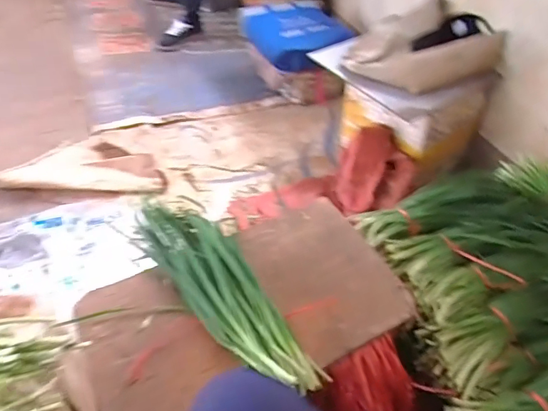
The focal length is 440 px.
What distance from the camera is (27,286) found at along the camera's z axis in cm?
108.8

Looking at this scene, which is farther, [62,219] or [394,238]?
[62,219]

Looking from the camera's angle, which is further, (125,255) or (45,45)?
(45,45)

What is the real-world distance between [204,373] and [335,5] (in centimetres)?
175.8

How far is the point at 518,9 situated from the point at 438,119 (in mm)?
347

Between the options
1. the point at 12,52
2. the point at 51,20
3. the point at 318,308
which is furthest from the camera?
the point at 51,20

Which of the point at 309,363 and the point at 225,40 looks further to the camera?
the point at 225,40

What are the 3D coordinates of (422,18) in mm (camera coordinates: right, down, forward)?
(464, -584, 1344)

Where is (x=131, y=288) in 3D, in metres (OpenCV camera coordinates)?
(-0.232, 0.136, 0.742)

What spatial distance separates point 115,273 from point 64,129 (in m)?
0.722

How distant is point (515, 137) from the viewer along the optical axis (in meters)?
1.291

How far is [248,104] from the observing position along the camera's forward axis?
181.5cm

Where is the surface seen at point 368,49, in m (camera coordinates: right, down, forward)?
(0.295, -0.490, 1.360)

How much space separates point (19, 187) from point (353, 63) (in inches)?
42.30

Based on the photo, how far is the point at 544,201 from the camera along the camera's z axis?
1.024 m

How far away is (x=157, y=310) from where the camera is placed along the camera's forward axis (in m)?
0.711

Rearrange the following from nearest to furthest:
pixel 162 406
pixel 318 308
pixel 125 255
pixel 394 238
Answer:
1. pixel 162 406
2. pixel 318 308
3. pixel 394 238
4. pixel 125 255

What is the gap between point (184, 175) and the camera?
1.496m

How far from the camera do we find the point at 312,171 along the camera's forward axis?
1.506 meters

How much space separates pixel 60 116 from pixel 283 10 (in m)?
0.933

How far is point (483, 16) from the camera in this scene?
4.148 feet

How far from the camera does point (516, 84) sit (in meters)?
1.215

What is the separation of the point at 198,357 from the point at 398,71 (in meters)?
0.929
